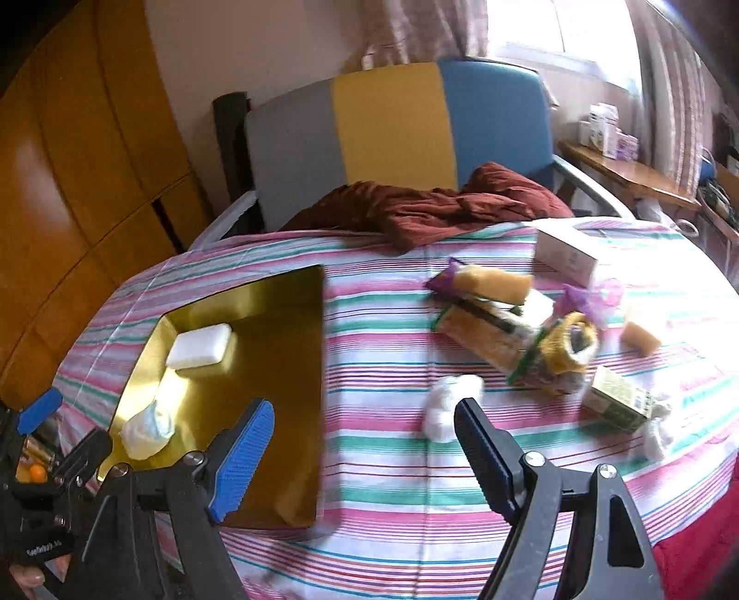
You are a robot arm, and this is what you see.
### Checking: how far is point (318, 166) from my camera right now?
Looks like 89.8 cm.

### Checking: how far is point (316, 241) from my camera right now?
Looks like 48.8 cm.

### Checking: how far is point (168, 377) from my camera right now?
Looks like 33.2 cm.

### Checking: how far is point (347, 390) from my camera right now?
Looks like 26.4 cm.

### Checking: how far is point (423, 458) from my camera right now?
Looks like 20.4 cm.

